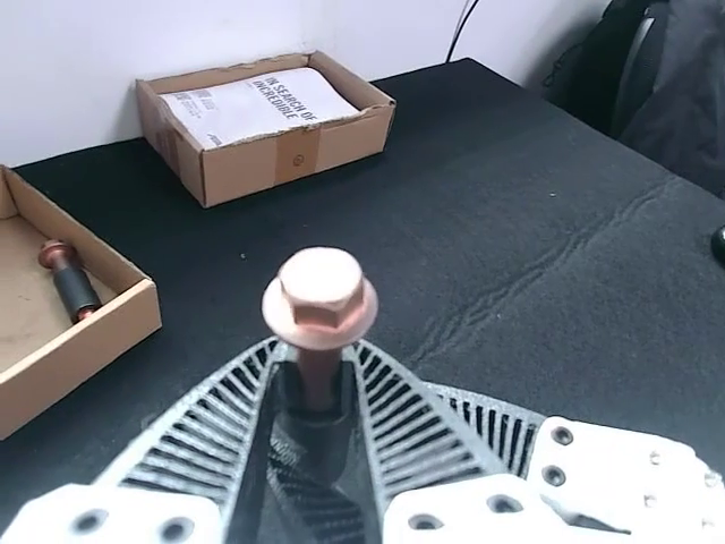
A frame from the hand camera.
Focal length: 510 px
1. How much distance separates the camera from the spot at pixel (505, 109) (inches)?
23.1 in
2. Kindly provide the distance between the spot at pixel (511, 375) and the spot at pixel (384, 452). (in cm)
26.7 cm
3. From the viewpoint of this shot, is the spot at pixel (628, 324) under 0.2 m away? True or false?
false
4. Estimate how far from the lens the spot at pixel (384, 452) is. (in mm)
90 mm
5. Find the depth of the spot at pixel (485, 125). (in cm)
55.6 cm
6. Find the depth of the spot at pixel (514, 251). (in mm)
420 mm
